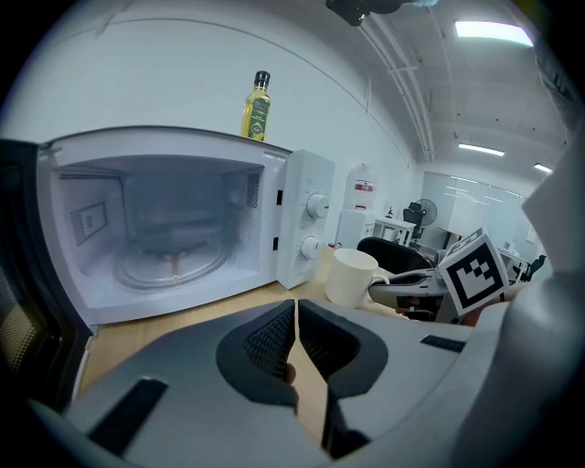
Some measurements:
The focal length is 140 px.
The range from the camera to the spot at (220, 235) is 36.2 cm.
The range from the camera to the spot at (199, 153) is 12.3 cm.
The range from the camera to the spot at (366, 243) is 70.8 cm.
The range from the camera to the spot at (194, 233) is 33.9 cm.
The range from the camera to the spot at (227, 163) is 15.9 cm.
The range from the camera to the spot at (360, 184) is 126.7 cm.
